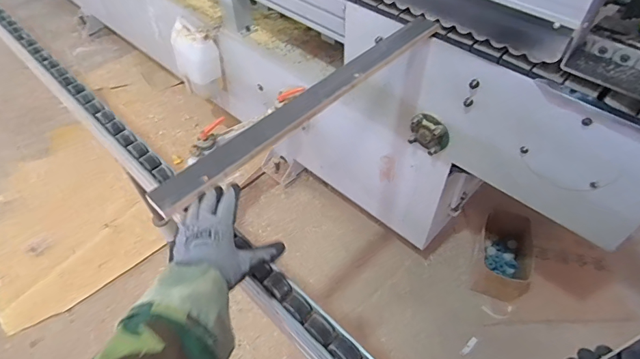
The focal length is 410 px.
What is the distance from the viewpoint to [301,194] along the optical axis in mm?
1786

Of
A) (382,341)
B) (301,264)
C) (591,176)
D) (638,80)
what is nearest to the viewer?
(638,80)

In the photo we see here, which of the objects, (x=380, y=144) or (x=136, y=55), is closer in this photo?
(x=380, y=144)

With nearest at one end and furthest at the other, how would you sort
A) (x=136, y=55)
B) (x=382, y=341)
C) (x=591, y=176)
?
1. (x=591, y=176)
2. (x=382, y=341)
3. (x=136, y=55)

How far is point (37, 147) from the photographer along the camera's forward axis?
191.6 centimetres

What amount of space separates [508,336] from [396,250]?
46.8 cm

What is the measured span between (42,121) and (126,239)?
2.963 feet

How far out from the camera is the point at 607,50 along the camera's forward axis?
2.474 ft

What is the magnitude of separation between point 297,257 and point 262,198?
31.6 centimetres

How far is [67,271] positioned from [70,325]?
0.244m

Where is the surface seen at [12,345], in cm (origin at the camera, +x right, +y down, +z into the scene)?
(-107.1, 57.8, 141.9)

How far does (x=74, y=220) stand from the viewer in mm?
1683

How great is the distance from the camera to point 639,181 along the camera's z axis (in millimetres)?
759

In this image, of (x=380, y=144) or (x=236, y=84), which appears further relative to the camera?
(x=236, y=84)

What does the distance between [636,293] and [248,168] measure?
1565 millimetres

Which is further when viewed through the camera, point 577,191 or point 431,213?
point 431,213

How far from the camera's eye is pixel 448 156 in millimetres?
1060

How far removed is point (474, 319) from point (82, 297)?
140.1cm

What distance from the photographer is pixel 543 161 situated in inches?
34.48

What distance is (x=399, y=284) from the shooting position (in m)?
1.486

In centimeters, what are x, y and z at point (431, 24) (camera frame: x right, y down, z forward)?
(24.3, -33.6, 88.3)

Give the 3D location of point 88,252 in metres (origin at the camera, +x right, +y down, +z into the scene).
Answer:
(-0.911, 0.287, 1.603)

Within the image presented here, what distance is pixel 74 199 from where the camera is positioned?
1.740 m
